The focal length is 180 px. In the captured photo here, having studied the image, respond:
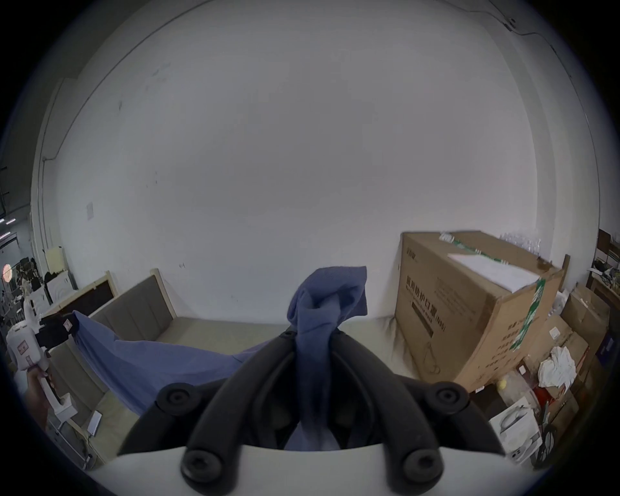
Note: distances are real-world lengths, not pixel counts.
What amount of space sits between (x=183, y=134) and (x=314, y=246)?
961mm

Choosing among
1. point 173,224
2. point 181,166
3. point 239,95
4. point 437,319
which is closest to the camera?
point 437,319

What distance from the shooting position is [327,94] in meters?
0.645

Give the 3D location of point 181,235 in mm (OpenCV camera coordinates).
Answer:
(-748, -76, 898)

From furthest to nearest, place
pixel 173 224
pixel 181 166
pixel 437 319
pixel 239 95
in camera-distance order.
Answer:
pixel 173 224 > pixel 181 166 > pixel 239 95 > pixel 437 319

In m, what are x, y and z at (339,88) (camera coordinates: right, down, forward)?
(0.136, -0.738, 0.630)

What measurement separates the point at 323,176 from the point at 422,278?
599mm

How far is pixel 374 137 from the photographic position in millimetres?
693

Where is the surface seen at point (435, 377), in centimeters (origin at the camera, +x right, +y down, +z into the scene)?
(44.4, 45.5, 43.9)

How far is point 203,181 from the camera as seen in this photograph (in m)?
0.802

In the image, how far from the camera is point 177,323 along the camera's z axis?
0.988 m

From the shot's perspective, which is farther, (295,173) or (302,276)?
(302,276)

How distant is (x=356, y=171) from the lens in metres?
0.750

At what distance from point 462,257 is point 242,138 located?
103.2 cm

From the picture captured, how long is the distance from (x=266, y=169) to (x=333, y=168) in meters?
0.303

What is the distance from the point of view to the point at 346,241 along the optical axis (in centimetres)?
85.1

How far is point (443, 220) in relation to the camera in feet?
2.544

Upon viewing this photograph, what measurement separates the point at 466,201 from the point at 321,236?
82.1 cm

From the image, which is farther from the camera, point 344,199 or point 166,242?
point 166,242

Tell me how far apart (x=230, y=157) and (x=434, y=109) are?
1055 mm

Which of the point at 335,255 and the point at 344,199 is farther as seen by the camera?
the point at 335,255

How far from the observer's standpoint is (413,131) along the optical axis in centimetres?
66.1

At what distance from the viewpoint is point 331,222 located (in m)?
0.828
